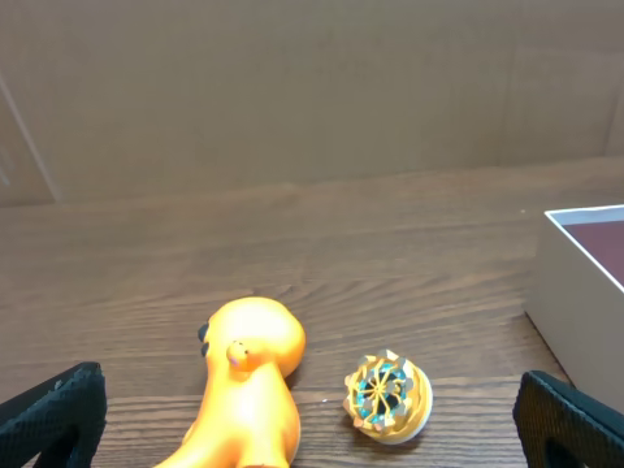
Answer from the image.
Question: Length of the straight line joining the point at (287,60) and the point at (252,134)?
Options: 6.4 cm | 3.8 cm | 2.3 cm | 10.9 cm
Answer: 10.9 cm

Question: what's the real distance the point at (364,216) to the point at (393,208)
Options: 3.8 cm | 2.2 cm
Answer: 3.8 cm

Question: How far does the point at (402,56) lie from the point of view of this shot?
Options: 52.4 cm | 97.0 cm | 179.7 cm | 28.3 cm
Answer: 52.4 cm

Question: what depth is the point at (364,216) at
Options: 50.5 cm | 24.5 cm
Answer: 50.5 cm

